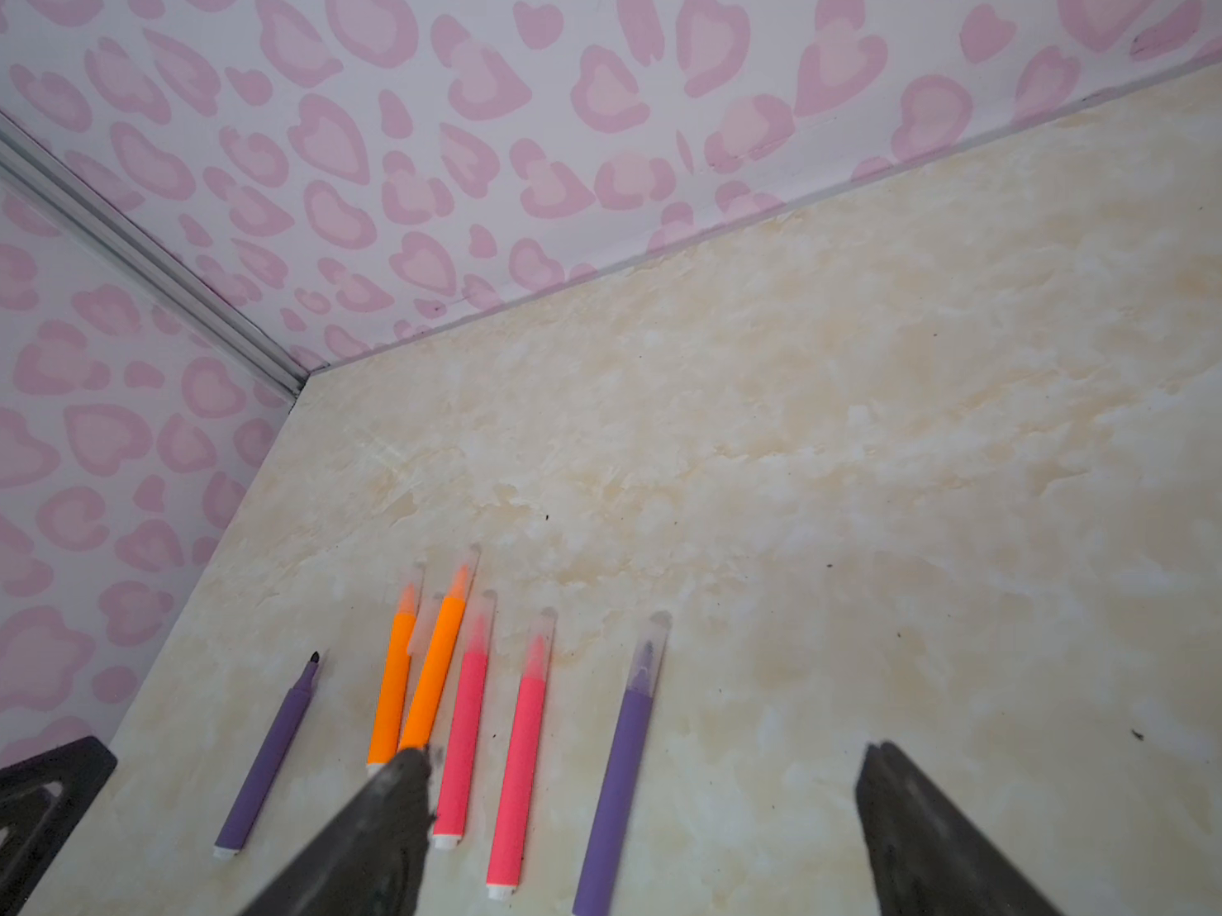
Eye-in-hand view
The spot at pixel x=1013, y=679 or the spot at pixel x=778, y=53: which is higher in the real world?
The spot at pixel x=778, y=53 is higher.
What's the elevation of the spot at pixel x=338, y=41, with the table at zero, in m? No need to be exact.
It's 0.24 metres up.
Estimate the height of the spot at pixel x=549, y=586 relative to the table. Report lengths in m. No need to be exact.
Its height is 0.00 metres.
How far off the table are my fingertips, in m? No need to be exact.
I'd estimate 0.19 metres.
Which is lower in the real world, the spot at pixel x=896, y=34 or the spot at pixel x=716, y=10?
It's the spot at pixel x=896, y=34.
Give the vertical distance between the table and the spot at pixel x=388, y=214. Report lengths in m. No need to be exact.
It's 0.11 metres up.
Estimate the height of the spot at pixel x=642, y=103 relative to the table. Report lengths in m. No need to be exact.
It's 0.11 metres up.
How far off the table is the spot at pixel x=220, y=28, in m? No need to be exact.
It's 0.28 metres up.
